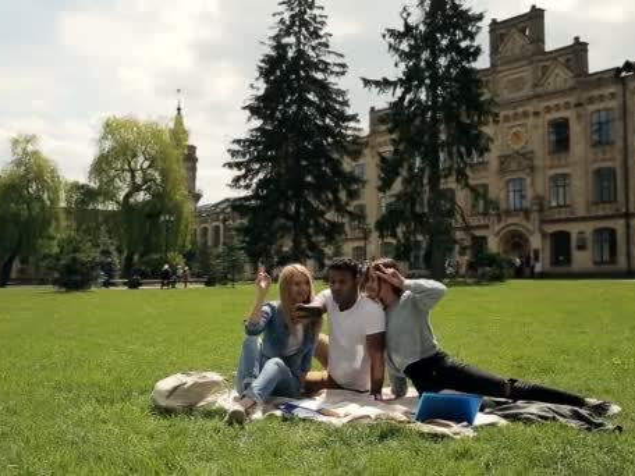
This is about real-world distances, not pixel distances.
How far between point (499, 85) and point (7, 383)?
4619cm

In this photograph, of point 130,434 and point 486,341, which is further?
point 486,341

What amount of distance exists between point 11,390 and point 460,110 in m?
29.2

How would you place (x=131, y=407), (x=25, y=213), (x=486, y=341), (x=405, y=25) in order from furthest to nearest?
(x=25, y=213)
(x=405, y=25)
(x=486, y=341)
(x=131, y=407)

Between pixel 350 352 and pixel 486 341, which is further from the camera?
pixel 486 341

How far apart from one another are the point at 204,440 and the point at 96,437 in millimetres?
890

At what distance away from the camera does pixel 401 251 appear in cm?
3342

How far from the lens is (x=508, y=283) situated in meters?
34.0

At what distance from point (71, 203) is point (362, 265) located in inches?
1859

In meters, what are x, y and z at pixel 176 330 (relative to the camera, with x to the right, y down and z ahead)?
(-2.86, 1.87, 14.88)

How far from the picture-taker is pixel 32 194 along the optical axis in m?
52.2

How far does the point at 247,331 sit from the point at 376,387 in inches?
51.9

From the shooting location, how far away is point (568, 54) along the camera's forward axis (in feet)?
154

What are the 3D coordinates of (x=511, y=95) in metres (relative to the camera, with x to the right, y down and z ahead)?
(12.92, -9.50, 49.55)

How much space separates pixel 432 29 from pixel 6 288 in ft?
97.4

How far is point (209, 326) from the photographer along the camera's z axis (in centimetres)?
1566

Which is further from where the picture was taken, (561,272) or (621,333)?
(561,272)

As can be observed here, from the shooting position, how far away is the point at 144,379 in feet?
28.4

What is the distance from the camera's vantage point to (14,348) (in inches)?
479

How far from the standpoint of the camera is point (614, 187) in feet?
146

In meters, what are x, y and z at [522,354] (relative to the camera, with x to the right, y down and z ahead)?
(2.92, 1.66, 10.61)

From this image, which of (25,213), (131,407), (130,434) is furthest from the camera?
(25,213)

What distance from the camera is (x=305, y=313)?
22.8ft
